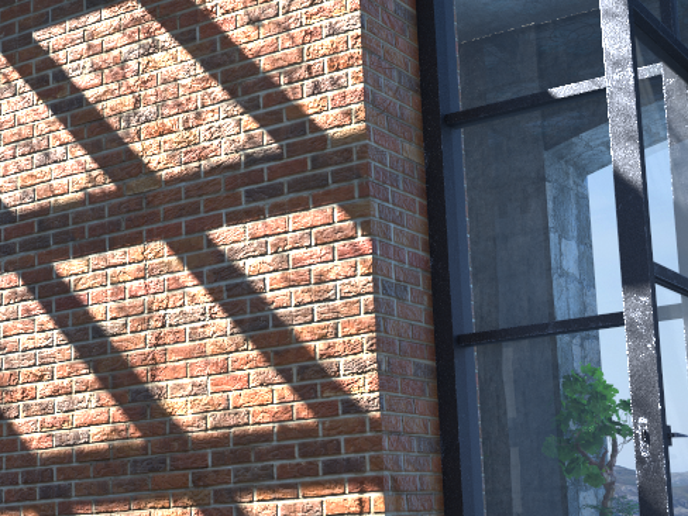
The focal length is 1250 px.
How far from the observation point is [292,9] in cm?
454

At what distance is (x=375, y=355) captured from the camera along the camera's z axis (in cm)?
412

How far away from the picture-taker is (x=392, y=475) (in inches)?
160

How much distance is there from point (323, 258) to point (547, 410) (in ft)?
3.06

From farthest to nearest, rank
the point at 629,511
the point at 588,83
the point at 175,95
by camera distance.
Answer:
the point at 175,95, the point at 588,83, the point at 629,511

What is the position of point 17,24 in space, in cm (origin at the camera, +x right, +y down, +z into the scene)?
(-133, -95, 533)

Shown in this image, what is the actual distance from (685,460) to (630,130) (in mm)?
929

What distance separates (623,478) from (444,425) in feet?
2.20

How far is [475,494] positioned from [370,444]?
523 millimetres

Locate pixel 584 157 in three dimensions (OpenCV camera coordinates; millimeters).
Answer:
(837, -351, 4340)

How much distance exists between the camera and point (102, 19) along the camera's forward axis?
16.6 ft

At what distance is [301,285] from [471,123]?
2.95 ft

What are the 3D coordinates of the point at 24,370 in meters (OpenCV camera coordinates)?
(-1.25, 0.45, 5.00)

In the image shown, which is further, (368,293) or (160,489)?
(160,489)

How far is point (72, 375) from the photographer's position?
485cm

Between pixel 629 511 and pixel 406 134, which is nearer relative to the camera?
pixel 629 511

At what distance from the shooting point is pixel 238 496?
14.2 feet

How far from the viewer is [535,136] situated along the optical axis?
176 inches

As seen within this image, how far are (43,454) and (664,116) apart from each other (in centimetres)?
269

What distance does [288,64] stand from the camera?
4.51 m

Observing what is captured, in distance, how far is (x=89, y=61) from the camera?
5067 millimetres

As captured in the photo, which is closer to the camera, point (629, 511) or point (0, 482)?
point (629, 511)

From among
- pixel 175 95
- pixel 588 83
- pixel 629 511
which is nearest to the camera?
pixel 629 511
